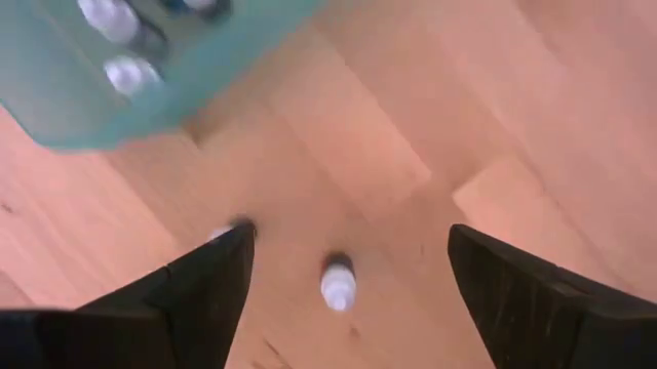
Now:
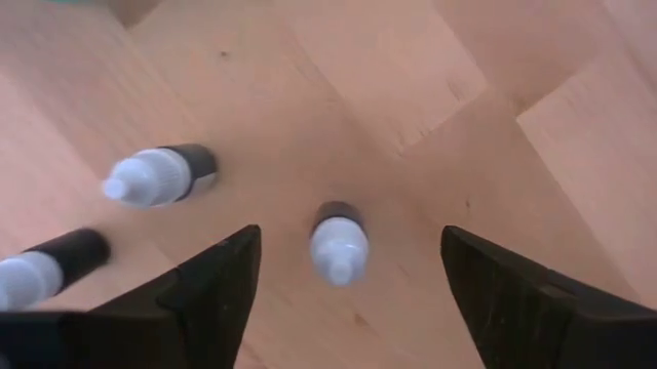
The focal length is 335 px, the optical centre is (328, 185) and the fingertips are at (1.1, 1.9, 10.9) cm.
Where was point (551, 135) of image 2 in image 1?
[475, 205]
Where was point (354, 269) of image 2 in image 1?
[348, 299]
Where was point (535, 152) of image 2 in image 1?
[465, 216]
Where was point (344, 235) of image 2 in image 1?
[341, 279]
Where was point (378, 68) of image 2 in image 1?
[359, 163]
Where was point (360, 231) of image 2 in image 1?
[351, 275]
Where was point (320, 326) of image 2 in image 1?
[327, 337]
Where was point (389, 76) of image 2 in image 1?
[367, 168]
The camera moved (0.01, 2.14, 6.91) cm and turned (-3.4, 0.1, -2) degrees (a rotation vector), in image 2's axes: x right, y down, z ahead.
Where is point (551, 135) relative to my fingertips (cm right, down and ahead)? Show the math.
In image 1: (475, 205)
Lens distortion: small
Without the rotation = (475, 205) rotated by (3.4, -0.1, 2) degrees = (474, 190)
Disparity in x = 474 - 551 = -77 px
Pixels from centre = 474 - 328 = 146 px
Depth = (focal length · move right - pixels from centre · move ahead) / disparity = (335 · 0.01 - 146 · 6.91) / (-77) = (3.35 - 1008.86) / (-77) = -1005.51 / (-77) = 13.1 cm
Right of the camera ≈ 8.9 cm
Down from the camera ≈ -2.0 cm
From the fingertips = (right, down, depth) - fingertips = (8.9, -2.0, 13.1) - (1.1, 1.9, 10.9) = (7.8, -3.9, 2.2) cm
Between the fingers? no
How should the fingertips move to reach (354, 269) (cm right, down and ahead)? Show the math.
In image 1: (348, 299)
Lens distortion: small
Without the rotation = (348, 299) rotated by (3.4, -0.1, 2) degrees = (343, 278)
Disparity in x = 343 - 354 = -11 px
Pixels from centre = 343 - 328 = 15 px
Depth = (focal length · move right - pixels from centre · move ahead) / disparity = (335 · 0.01 - 15 · 6.91) / (-11) = (3.35 - 103.65) / (-11) = -100.3 / (-11) = 9.1 cm
Right of the camera = (x - centre x) · depth / focal length = (354 - 328) · 9.1 / 335 = 0.7 cm
Down from the camera = (y - centre y) · depth / focal length = (269 - 185) · 9.1 / 335 = 2.3 cm
From the fingertips = (right, down, depth) - fingertips = (0.7, 2.3, 9.1) - (1.1, 1.9, 10.9) = (-0.4, 0.4, -1.8) cm
Between the fingers? yes
